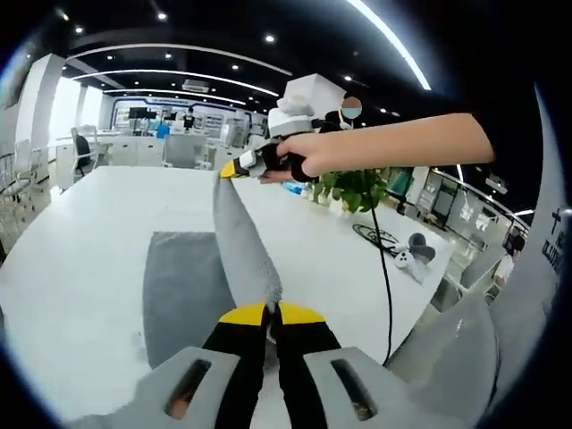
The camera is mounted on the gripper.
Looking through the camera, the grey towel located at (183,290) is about 27 cm away.
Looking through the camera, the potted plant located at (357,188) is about 75 cm away.
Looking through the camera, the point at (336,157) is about 22 cm away.
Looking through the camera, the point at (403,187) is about 168 cm away.
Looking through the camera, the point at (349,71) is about 261 cm away.
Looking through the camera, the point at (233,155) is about 268 cm away.
